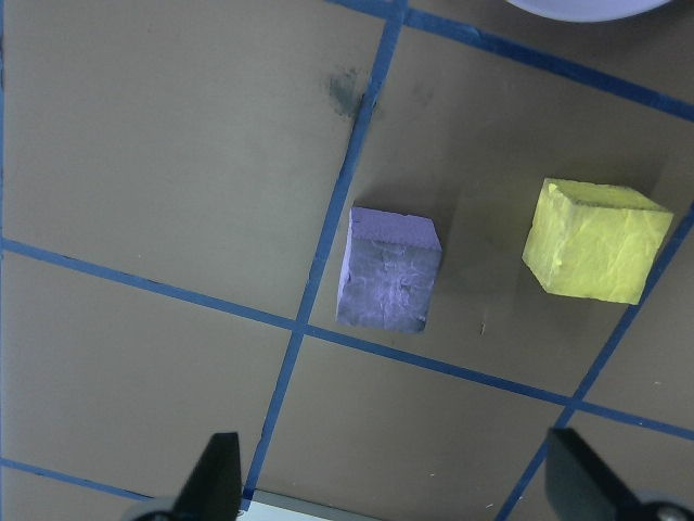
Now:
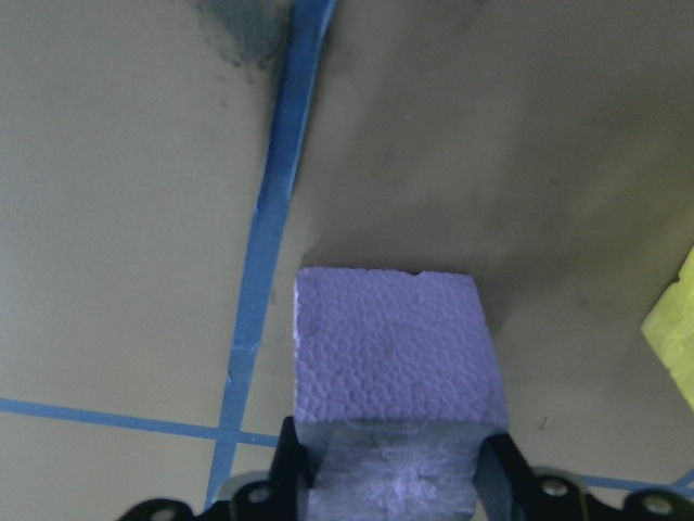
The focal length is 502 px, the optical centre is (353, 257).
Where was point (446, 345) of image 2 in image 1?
[418, 233]
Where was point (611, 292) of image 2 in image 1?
[502, 233]
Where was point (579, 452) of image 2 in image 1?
[506, 358]
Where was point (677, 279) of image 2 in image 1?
[532, 226]
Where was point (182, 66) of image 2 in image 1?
[320, 114]
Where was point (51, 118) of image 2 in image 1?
[264, 132]
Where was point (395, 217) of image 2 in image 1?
[398, 185]
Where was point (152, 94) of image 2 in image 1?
[306, 124]
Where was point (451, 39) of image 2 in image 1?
[420, 108]
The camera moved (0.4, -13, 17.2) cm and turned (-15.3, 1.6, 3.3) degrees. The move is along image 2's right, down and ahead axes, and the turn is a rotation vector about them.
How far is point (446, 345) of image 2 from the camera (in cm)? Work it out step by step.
In image 1: (418, 233)
Lens distortion: small
Without the rotation = (418, 233) rotated by (15.3, -1.6, -3.3) degrees = (401, 90)
Shift in y = 90 − 345 = -255 px
Pixels from centre = 90 − 257 = -167 px
Depth = (focal length × move down − pixels from centre × move ahead) ÷ shift = (502 × (-13) − (-167) × 17.2) ÷ (-255) = (-6526 − (-2872.4)) ÷ (-255) = -3653.6 ÷ (-255) = 14.3 cm
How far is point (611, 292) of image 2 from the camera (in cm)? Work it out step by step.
In image 1: (502, 233)
Lens distortion: small
Without the rotation = (502, 233) rotated by (15.3, -1.6, -3.3) degrees = (489, 86)
Shift in y = 86 − 292 = -206 px
Pixels from centre = 86 − 257 = -171 px
Depth = (focal length × move down − pixels from centre × move ahead) ÷ shift = (502 × (-13) − (-171) × 17.2) ÷ (-206) = (-6526 − (-2941.2)) ÷ (-206) = -3584.8 ÷ (-206) = 17.4 cm
